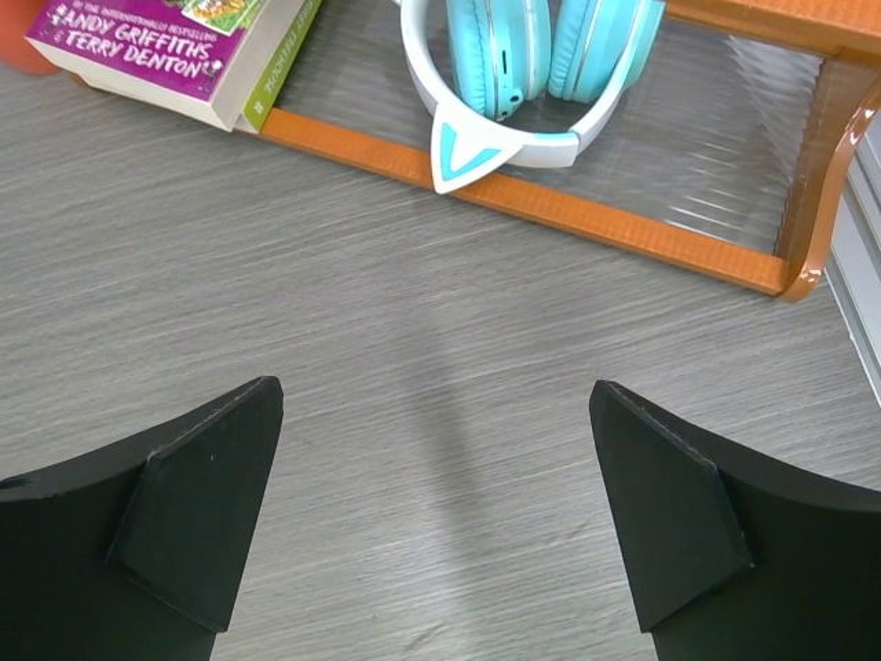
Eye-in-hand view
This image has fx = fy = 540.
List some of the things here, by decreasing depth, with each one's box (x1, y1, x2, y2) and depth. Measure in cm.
- purple book: [28, 0, 264, 101], 30.1 cm
- blue white headphones: [394, 0, 665, 193], 27.8 cm

